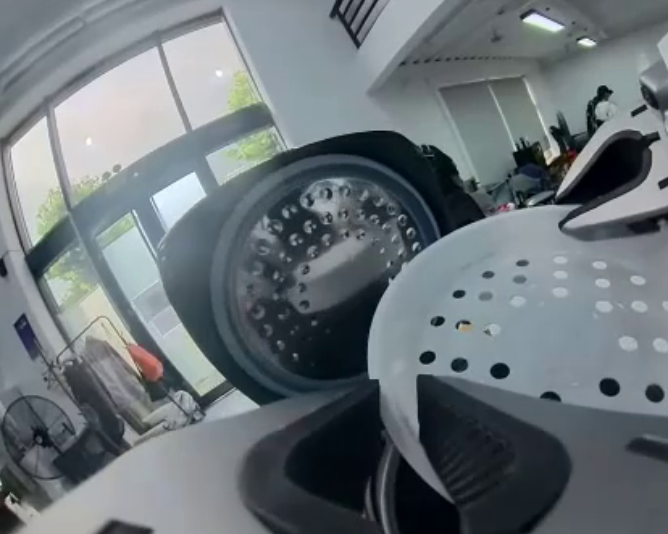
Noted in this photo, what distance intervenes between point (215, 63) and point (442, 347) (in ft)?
12.22

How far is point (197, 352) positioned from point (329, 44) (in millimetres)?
3973

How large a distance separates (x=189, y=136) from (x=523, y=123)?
221.80 inches

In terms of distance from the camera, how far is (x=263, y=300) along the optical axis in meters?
0.20

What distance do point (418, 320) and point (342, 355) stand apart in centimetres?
11.3

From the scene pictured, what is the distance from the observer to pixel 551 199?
2.31 metres

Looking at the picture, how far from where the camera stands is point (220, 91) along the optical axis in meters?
2.48

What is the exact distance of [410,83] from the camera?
2750 mm

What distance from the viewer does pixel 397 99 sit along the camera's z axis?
2.73 metres

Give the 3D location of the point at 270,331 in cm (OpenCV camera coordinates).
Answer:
(-5.4, 5.4, 20.6)

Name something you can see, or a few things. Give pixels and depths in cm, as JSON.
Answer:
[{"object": "lid", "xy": [310, 265], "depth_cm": 21.6}]

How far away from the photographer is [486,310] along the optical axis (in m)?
0.13

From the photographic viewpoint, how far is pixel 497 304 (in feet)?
0.44

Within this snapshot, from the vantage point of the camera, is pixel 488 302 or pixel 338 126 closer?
pixel 488 302

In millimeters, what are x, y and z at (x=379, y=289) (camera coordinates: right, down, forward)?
(45, 23, 240)

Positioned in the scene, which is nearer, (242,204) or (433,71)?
(242,204)

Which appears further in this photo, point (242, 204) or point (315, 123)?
point (315, 123)

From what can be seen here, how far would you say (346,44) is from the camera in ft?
8.12
